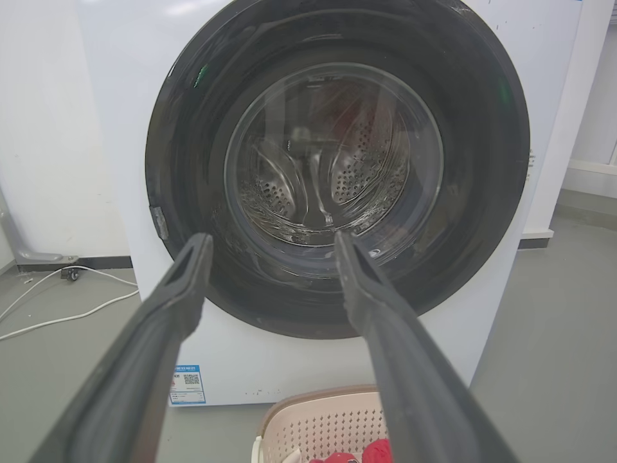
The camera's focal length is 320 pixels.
<question>Let me know whether the washing machine door at (337, 166) is farther from the camera than 110 centimetres.</question>
<answer>nope</answer>
<question>What's the distance from my viewpoint to the spot at (435, 190)? Tell me briefly.</question>
<answer>Depth: 47.4 centimetres.</answer>
<question>Which is closer: the spot at (6, 130), the spot at (248, 128)? Tell me briefly.</question>
<answer>the spot at (248, 128)</answer>
<question>I want the one farther from the camera, the spot at (243, 384) or the spot at (447, 254). Tell me briefly.</question>
<answer>The more distant is the spot at (243, 384).</answer>
<question>What is the direct line distance between the spot at (243, 384) and the washing machine door at (337, 166)? Tell me briefly.</question>
<answer>About 44.6 centimetres, straight-line.</answer>
<question>ok so the spot at (40, 418) and the spot at (146, 107), which one is further away from the camera in this shot
Tell me briefly.</question>
<answer>I think the spot at (40, 418).</answer>
